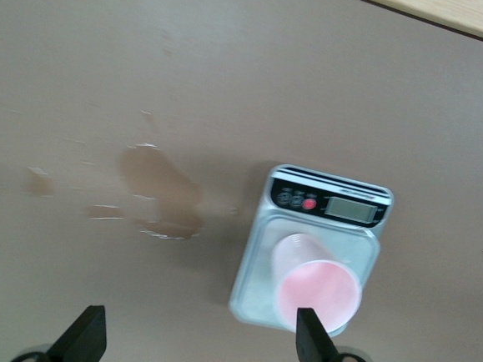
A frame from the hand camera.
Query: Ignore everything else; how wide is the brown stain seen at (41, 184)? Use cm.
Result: Looks like 3 cm.
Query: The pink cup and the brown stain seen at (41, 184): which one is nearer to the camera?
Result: The pink cup is nearer the lens.
